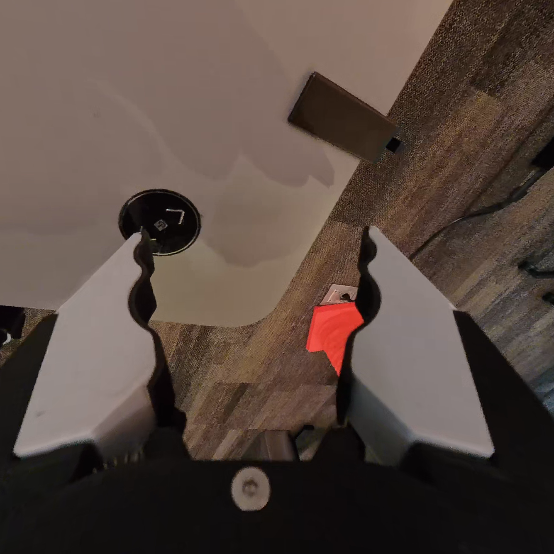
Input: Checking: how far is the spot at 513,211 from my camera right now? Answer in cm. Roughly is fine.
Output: About 134 centimeters
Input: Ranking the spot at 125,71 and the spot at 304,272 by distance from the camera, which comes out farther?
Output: The spot at 304,272
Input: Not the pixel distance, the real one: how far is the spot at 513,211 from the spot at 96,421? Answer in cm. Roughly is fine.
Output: About 161 centimeters
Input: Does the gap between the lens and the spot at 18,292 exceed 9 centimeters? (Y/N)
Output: Y
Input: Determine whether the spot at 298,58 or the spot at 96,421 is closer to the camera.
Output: The spot at 96,421
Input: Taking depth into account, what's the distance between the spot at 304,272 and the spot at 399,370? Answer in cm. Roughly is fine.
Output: About 122 centimeters
